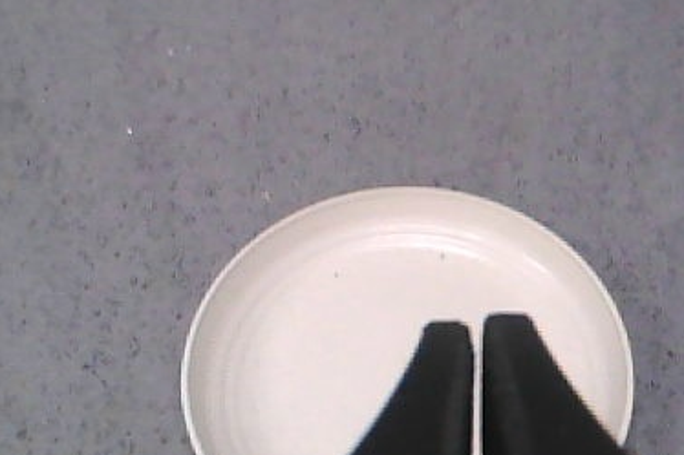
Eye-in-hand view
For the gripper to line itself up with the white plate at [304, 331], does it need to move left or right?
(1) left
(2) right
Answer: (1)
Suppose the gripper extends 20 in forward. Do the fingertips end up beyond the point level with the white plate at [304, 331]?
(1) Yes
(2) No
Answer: (1)
